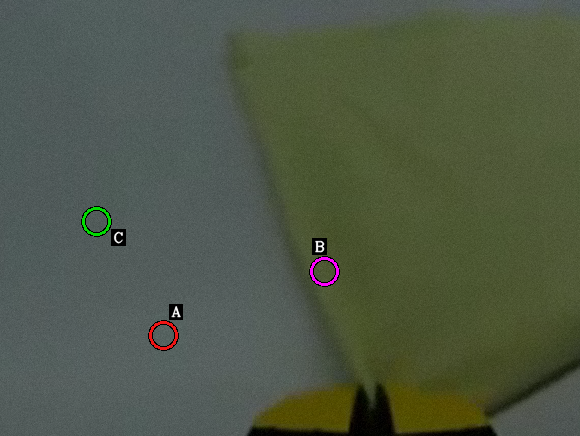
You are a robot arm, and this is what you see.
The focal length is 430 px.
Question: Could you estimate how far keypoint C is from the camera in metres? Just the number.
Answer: 0.168

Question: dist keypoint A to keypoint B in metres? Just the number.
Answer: 0.059

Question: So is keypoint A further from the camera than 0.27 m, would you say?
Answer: no

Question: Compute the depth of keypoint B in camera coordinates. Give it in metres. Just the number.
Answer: 0.146

